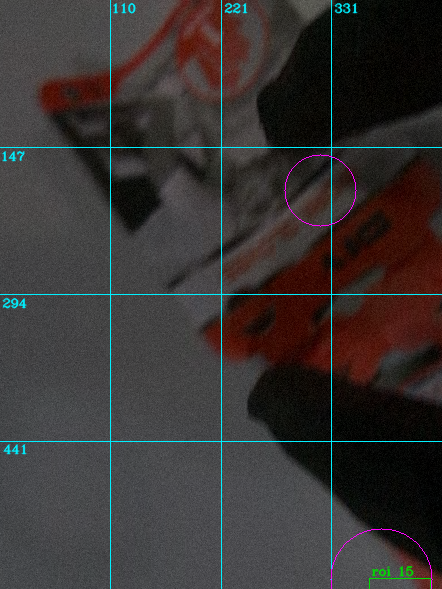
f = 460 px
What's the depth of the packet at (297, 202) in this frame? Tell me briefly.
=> 11.0 centimetres, roughly.
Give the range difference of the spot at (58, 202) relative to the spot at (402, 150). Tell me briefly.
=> Around 4.0 centimetres deeper.
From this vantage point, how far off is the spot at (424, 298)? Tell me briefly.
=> 10.4 centimetres.
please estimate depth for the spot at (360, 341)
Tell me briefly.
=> The camera is 10.9 centimetres from the spot at (360, 341).
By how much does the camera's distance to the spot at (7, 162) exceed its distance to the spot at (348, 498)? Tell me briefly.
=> 8.1 centimetres behind.
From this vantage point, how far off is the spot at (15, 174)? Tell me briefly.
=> Maybe 14.6 centimetres.
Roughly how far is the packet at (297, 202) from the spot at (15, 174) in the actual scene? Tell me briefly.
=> Looks like 9.2 centimetres.
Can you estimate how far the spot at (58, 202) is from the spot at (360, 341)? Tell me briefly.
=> Somewhere around 9.7 centimetres.
